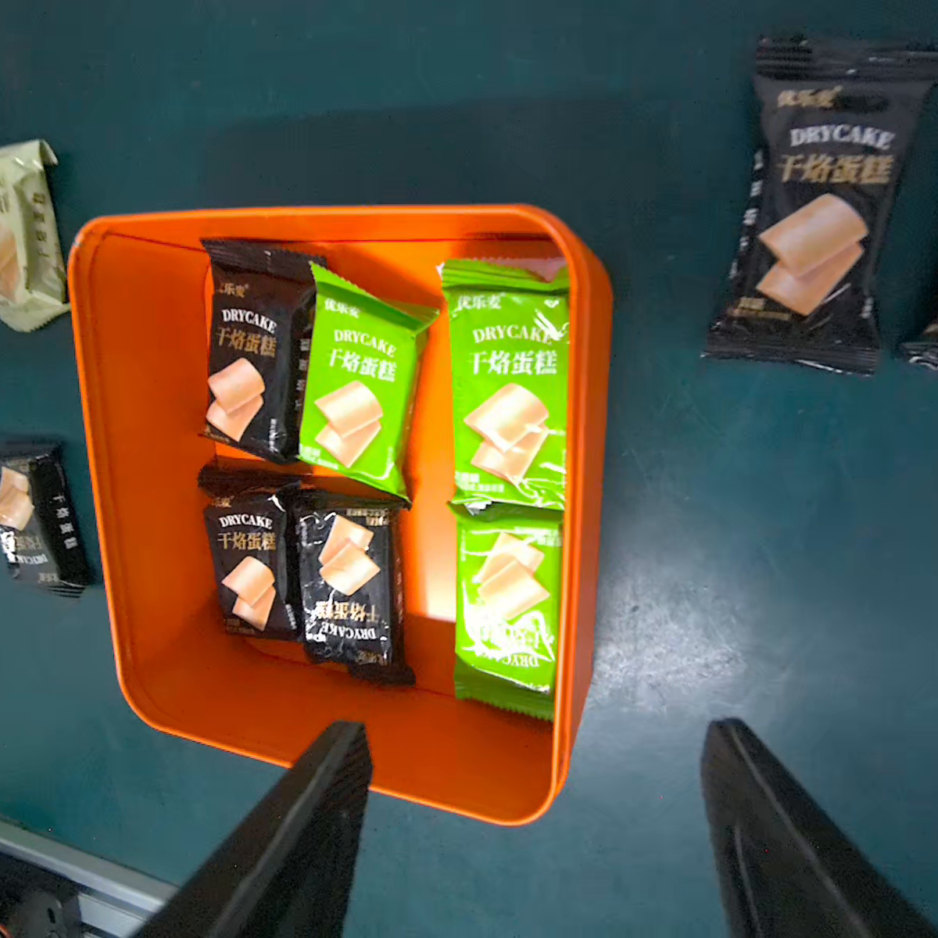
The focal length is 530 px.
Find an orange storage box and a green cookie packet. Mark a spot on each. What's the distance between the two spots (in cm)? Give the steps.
Orange storage box: at (462, 757), depth ≈ 20.7 cm
Green cookie packet: at (368, 337), depth ≈ 20.9 cm
Offset in the image plane ≈ 15.9 cm
Depth offset = 20.9 − 20.7 = 0.2 cm
Distance = √(offset in the image plane² + depth offset²) = √(15.9² + 0.2²) = 15.9 cm
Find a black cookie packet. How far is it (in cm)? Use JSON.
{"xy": [19, 470], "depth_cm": 27.8}
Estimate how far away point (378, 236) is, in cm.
19.9
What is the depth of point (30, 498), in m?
0.280
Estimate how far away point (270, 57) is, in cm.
21.8
